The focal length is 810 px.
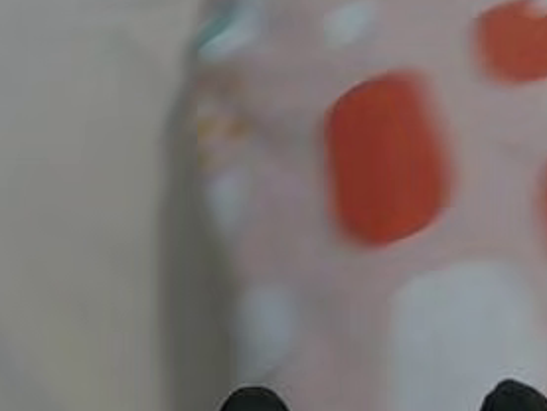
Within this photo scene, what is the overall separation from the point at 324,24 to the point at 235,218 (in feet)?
0.307

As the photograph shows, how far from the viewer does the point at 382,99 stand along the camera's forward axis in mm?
306

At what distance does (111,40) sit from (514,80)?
0.365 meters

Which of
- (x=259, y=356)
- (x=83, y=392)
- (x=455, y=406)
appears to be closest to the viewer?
(x=455, y=406)

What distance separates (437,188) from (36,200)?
1.045 ft

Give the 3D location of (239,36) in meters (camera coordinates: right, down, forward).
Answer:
(-0.016, -0.081, 0.404)

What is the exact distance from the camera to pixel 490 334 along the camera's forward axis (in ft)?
0.765

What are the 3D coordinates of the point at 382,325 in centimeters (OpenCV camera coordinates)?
(3.4, 3.8, 25.3)

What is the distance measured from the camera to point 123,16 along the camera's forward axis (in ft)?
1.957

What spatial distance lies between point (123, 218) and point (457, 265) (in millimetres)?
282

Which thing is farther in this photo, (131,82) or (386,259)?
(131,82)

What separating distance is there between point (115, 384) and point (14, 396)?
0.194 ft

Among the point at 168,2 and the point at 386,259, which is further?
the point at 168,2

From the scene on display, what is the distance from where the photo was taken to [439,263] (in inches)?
10.00

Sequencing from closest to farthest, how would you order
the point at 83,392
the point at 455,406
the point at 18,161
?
the point at 455,406 → the point at 83,392 → the point at 18,161

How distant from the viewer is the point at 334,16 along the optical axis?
35.4 centimetres

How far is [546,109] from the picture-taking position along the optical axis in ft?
0.893

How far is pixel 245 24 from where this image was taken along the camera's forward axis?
1.325 ft

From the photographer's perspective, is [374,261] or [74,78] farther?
[74,78]

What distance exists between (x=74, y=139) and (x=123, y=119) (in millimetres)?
34

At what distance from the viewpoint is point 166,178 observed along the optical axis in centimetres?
49.8

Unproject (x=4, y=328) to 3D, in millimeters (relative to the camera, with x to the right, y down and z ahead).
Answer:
(-154, 72, 469)

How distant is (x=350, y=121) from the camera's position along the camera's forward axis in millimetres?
310
